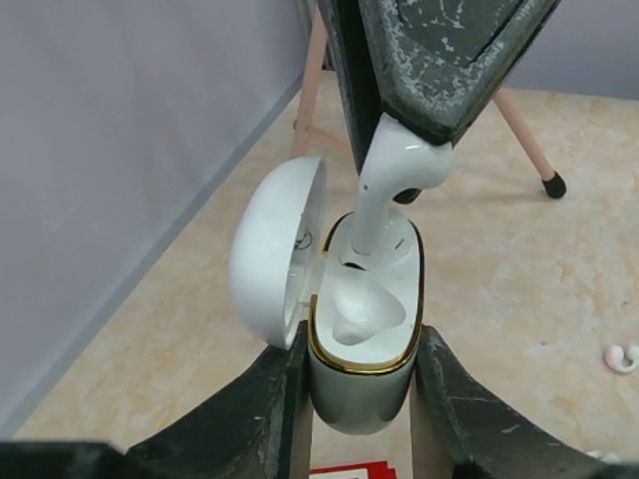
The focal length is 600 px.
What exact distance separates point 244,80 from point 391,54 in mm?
728

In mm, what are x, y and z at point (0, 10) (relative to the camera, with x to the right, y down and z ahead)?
(-255, -184, 503)

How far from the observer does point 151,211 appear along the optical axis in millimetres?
690

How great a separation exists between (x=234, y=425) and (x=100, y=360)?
1.721 ft

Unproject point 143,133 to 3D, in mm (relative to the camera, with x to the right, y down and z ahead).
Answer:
(-188, -113, 661)

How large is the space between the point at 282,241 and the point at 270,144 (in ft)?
2.21

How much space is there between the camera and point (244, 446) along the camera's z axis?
7.9cm

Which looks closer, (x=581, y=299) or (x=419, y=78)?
(x=419, y=78)

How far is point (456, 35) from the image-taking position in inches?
4.05

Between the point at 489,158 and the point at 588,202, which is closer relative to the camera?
the point at 588,202

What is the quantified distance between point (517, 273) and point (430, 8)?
0.47m

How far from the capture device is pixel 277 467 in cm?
8.5

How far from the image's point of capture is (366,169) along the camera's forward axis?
10.6 centimetres

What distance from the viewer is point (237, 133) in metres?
0.80

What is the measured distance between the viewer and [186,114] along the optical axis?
71.4cm

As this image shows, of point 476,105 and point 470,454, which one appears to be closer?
point 470,454

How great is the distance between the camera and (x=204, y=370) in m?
0.54

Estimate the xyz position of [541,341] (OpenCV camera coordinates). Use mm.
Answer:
(186, 85, 486)

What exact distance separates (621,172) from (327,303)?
1.933 feet

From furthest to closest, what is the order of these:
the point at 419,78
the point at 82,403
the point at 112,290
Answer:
1. the point at 112,290
2. the point at 82,403
3. the point at 419,78

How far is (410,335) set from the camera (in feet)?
0.39

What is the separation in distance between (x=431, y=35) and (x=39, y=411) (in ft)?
1.79

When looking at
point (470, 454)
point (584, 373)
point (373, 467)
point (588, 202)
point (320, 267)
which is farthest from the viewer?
point (588, 202)
